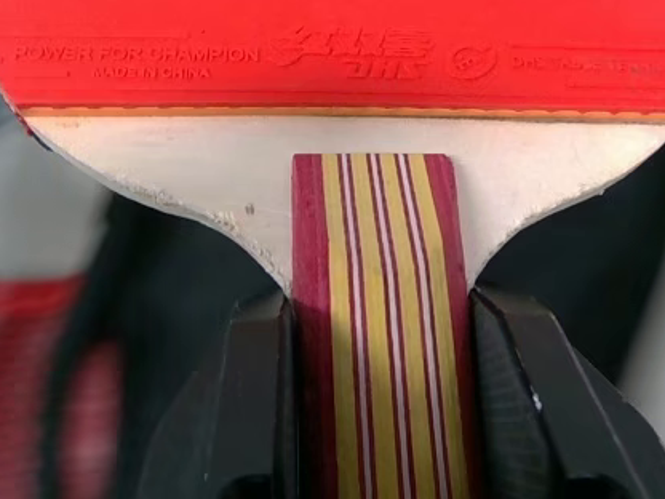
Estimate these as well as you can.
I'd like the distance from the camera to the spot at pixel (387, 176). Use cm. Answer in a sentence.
In this image, the depth of the spot at pixel (387, 176) is roughly 9.8 centimetres.
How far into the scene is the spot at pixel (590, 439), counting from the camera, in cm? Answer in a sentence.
The distance from the camera to the spot at pixel (590, 439) is 6.4 centimetres.
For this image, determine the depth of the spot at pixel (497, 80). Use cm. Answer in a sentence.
The spot at pixel (497, 80) lies at roughly 10.9 centimetres from the camera.
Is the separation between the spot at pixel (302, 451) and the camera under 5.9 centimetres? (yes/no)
no
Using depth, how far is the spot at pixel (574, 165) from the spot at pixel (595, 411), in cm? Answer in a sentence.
distance from the spot at pixel (574, 165) to the spot at pixel (595, 411) is roughly 5.5 centimetres
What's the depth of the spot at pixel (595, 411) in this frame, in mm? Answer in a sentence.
The depth of the spot at pixel (595, 411) is 66 millimetres.
